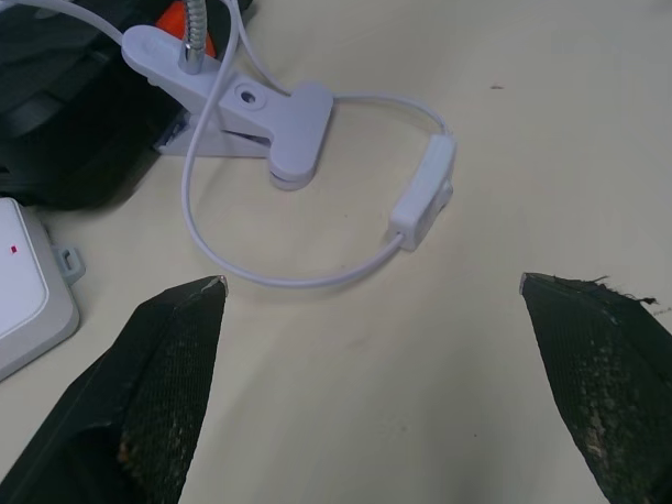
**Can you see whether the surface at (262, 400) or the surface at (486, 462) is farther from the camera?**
the surface at (262, 400)

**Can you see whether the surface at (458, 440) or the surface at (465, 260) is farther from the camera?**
the surface at (465, 260)

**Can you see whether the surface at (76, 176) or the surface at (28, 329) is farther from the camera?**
the surface at (76, 176)

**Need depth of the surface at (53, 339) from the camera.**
approximately 7.8 inches

